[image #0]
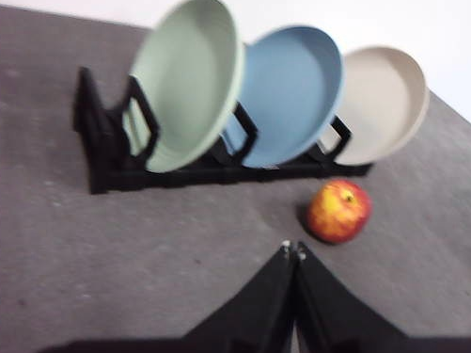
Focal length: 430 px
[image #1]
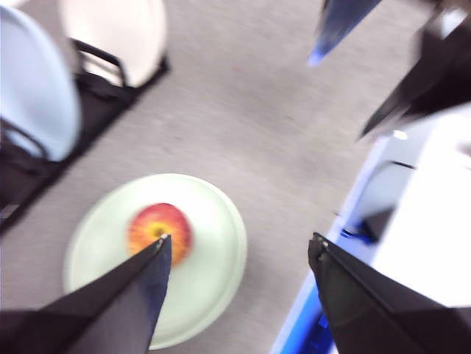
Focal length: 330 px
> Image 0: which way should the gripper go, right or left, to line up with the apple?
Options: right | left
right
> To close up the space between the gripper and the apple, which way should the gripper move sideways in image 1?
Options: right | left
left
